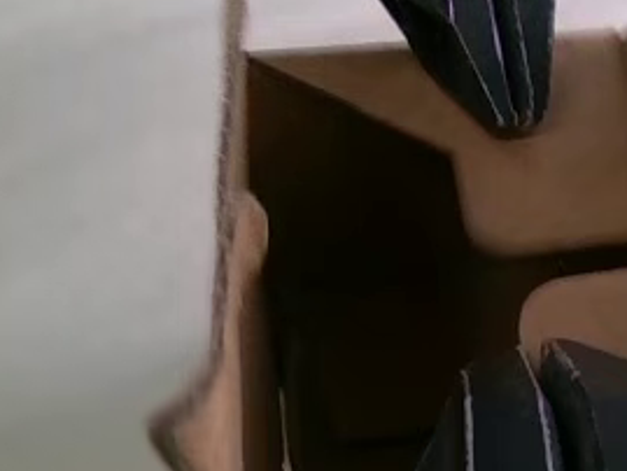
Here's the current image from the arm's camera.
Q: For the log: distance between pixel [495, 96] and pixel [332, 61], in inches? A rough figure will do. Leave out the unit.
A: 1
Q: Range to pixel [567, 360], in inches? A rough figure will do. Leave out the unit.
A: 3
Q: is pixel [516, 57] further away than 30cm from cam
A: No
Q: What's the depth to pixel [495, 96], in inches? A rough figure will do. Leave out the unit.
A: 5
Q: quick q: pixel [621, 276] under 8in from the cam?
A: Yes
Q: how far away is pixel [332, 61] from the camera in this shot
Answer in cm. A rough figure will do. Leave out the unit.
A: 15
